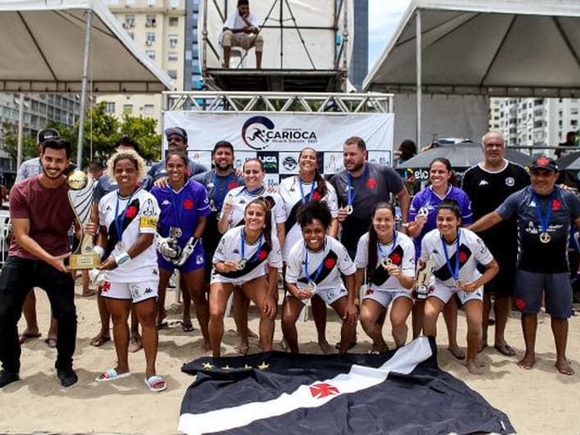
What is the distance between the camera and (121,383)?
389 cm

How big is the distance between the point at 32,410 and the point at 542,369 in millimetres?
3931

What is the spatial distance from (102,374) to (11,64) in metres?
10.5

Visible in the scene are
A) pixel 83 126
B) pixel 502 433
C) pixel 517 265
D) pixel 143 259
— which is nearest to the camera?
pixel 502 433

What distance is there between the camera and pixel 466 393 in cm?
362

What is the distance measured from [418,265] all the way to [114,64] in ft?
30.8

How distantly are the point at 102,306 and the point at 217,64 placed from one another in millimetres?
5949

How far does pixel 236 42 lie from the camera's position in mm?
8849

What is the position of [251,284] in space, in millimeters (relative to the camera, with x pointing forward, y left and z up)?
(4230, 318, -554)

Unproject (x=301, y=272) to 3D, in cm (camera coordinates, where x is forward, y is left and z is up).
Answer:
(424, -9, -46)

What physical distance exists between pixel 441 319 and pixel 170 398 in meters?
3.39

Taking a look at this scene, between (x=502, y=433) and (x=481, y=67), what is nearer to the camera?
(x=502, y=433)

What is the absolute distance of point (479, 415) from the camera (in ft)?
10.8

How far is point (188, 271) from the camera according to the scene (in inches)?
178

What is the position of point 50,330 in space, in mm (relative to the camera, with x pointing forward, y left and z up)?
(4784, 2241, -1055)

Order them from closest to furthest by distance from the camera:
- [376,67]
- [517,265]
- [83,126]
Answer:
[517,265]
[83,126]
[376,67]

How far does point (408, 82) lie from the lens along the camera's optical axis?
40.6ft

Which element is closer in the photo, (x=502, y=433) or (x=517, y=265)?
(x=502, y=433)

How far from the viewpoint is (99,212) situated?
12.7 feet

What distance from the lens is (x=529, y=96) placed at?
43.4 ft

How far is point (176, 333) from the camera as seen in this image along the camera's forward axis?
5.17 meters

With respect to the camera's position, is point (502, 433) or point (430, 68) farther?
point (430, 68)

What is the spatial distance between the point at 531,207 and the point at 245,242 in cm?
239
